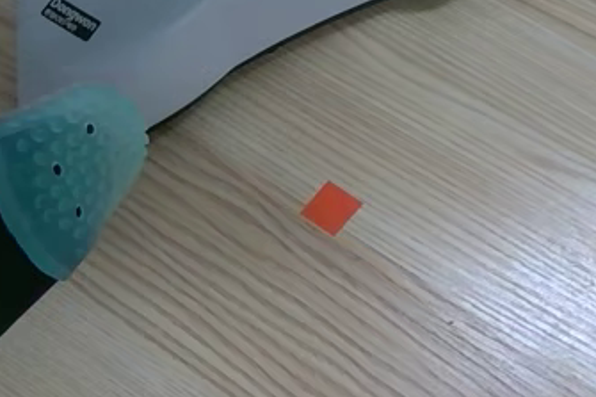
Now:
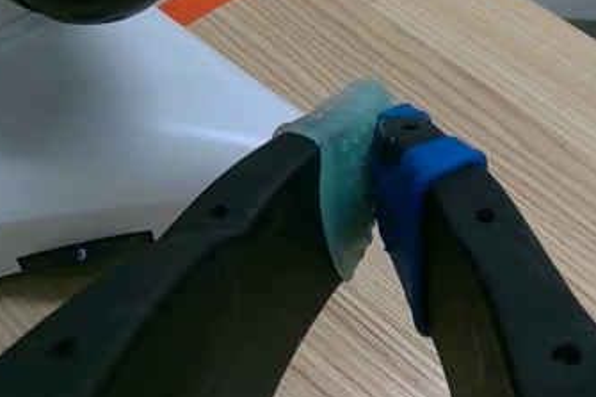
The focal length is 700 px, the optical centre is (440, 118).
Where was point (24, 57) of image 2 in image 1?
out of view
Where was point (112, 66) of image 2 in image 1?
out of view
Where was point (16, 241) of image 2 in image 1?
out of view
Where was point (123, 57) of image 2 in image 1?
out of view
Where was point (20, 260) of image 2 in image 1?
out of view
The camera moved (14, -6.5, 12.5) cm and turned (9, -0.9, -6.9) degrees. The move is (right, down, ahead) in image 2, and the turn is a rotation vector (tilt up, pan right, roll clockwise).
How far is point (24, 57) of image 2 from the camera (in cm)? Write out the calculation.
Same point in image 1: out of view, so can't triangulate
Estimated depth ≈ 23.2 cm
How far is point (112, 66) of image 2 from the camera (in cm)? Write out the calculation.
Same point in image 1: out of view, so can't triangulate
Estimated depth ≈ 24.5 cm
